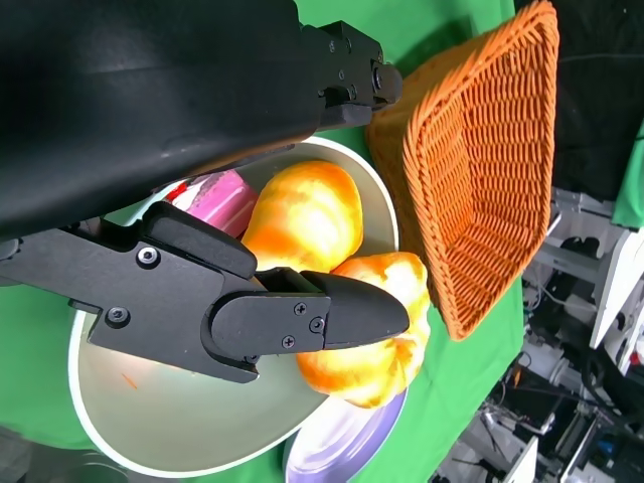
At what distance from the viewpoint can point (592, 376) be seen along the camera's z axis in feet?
6.153

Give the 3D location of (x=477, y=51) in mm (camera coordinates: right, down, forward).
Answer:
(107, -137, 281)

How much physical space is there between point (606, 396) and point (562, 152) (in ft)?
5.038

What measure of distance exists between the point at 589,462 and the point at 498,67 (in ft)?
13.251

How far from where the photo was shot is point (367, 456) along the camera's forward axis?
53.6 cm

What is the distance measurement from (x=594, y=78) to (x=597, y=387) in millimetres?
1701

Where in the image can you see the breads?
(302,214)

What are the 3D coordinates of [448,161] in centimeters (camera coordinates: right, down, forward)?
(12.9, -8.8, 42.5)

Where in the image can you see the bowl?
(202,435)

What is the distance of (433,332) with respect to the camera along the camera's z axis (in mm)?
570

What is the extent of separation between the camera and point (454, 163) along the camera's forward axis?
43.6cm

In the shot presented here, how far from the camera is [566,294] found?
171.6cm

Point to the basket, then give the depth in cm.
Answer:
(484, 151), 43.9 cm

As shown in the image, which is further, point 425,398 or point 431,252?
point 425,398

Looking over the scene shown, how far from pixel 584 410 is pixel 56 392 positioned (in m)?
3.814

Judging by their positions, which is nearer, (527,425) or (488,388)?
(488,388)

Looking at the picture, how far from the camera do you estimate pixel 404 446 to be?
65.8cm

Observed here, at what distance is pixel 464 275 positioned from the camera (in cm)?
48.2

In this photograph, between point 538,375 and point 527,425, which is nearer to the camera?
point 538,375

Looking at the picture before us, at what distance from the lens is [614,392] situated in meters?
1.805
